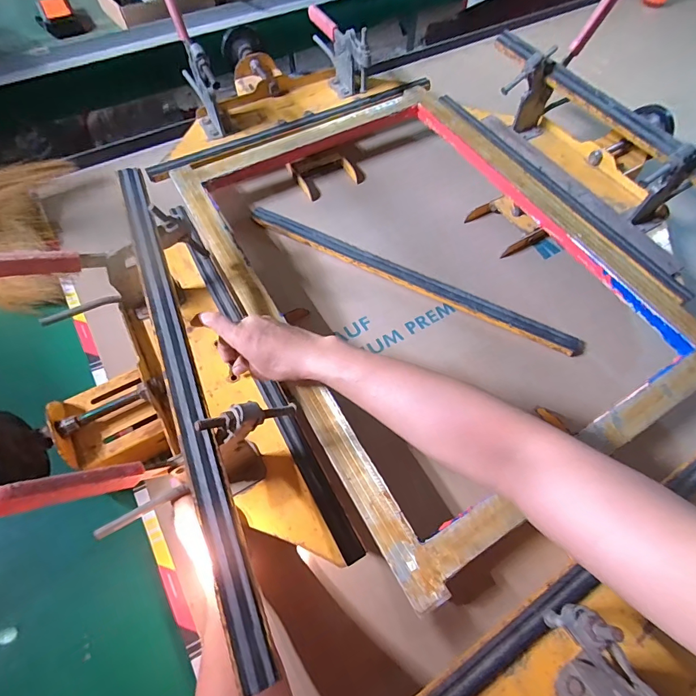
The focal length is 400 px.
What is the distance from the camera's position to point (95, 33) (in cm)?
115.6

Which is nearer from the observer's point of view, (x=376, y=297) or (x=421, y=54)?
(x=376, y=297)

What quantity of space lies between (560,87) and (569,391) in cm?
51.0

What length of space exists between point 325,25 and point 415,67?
1.114 feet

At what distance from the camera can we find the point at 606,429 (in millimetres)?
473

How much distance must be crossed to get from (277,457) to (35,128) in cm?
230.1

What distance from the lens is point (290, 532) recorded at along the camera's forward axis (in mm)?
444

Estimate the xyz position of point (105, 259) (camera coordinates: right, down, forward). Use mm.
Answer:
(-296, -109, 506)

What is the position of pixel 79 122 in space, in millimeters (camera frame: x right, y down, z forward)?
(-1278, -1078, 1978)

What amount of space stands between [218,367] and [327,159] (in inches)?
19.18

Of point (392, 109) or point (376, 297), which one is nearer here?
point (376, 297)

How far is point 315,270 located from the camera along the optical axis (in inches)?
27.14

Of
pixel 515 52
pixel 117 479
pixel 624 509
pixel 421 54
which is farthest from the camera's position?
pixel 421 54

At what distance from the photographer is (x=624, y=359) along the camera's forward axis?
1.907ft

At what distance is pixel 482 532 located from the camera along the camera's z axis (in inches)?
16.68

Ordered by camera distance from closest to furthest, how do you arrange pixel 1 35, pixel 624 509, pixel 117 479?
pixel 624 509, pixel 117 479, pixel 1 35

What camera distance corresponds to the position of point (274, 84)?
2.670 feet

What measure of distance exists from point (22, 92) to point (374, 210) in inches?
79.29

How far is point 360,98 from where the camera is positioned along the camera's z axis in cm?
82.0

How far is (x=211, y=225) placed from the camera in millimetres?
639

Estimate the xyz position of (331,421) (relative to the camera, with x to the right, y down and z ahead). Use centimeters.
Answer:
(-1.9, 9.0, 48.8)

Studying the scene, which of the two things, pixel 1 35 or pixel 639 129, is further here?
pixel 1 35

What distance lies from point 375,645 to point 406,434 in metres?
0.25
